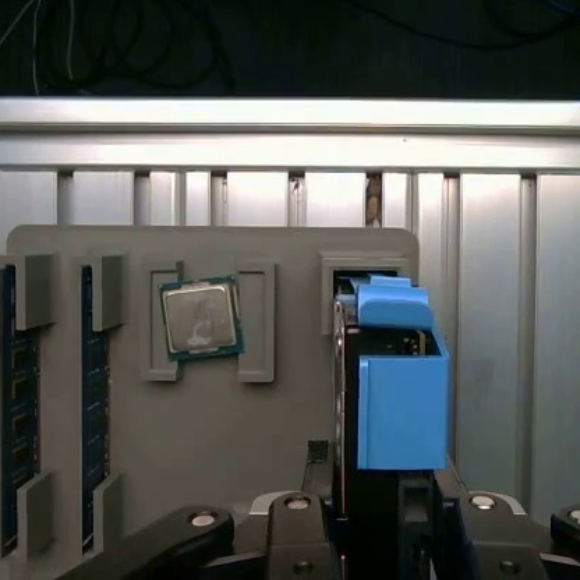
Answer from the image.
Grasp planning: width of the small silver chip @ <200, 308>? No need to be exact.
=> Approximately 3 cm.
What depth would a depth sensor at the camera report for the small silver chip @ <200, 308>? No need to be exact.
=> Roughly 26 cm.
